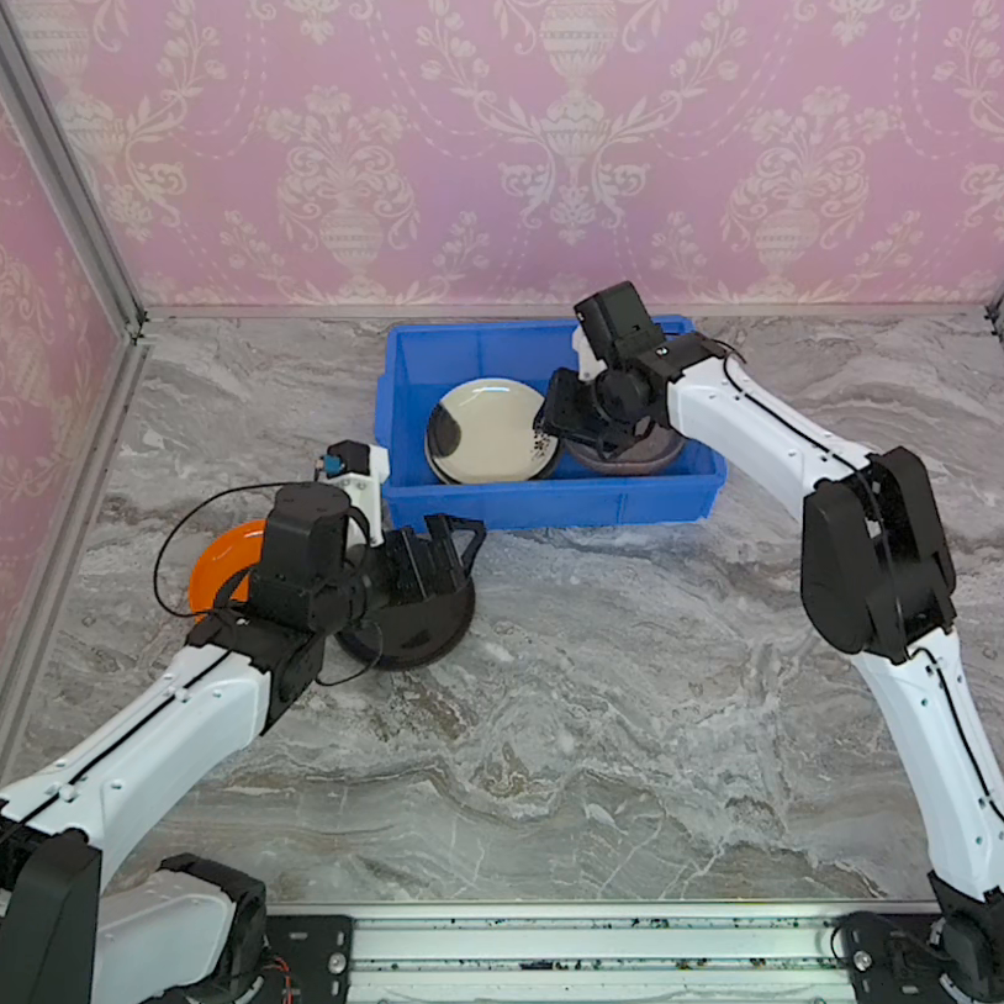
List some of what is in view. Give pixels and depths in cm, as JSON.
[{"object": "black round plate", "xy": [392, 639], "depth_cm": 91.9}]
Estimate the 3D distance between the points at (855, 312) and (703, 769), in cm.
67.9
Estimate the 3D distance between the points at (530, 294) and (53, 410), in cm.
61.5
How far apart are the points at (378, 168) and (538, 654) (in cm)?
59.4
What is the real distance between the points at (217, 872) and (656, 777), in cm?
39.3
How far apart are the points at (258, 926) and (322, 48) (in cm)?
82.3
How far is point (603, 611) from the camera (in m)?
0.961
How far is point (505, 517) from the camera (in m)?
1.031
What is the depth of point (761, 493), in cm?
105.5
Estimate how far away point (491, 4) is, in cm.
94.8
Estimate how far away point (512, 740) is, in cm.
87.7
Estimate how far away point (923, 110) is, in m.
1.035
